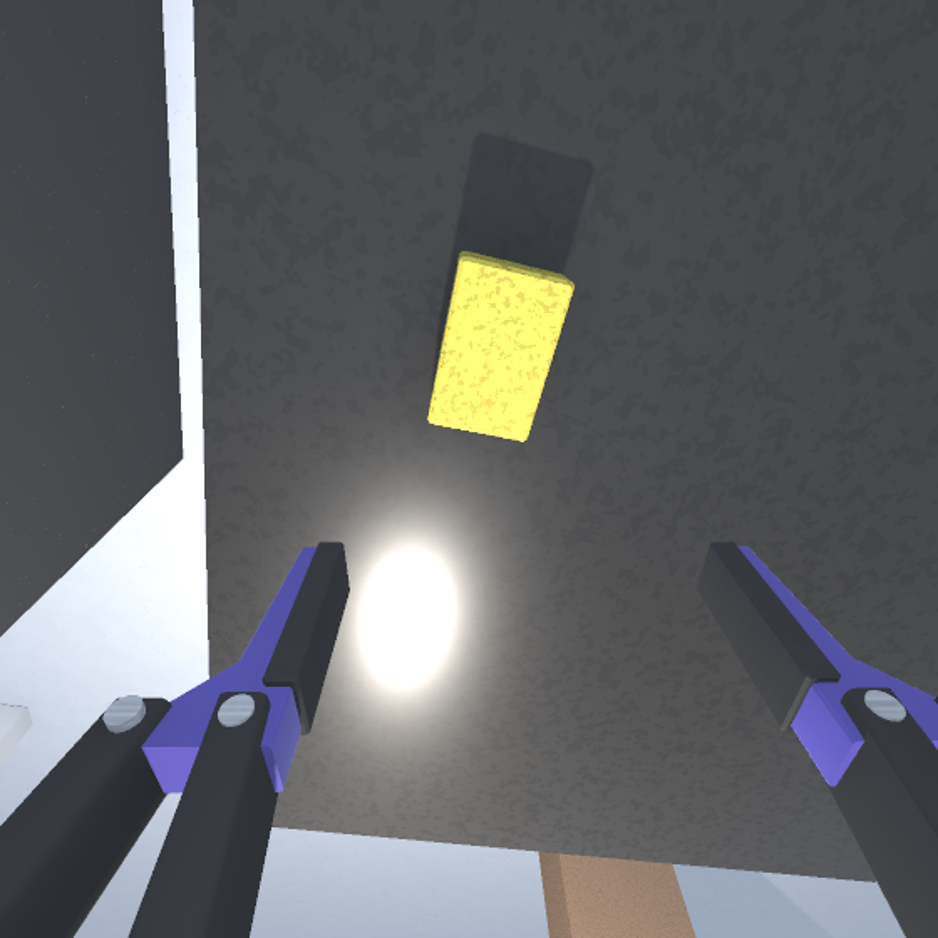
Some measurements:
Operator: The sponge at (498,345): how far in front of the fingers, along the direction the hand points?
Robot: About 16.5 cm.
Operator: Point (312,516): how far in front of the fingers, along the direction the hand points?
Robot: About 19.9 cm.
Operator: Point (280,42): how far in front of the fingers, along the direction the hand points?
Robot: About 19.6 cm.
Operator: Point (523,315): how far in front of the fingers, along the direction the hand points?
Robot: About 16.5 cm.
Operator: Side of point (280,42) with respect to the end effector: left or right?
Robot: Left.
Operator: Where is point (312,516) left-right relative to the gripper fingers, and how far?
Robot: Left by 11.6 cm.
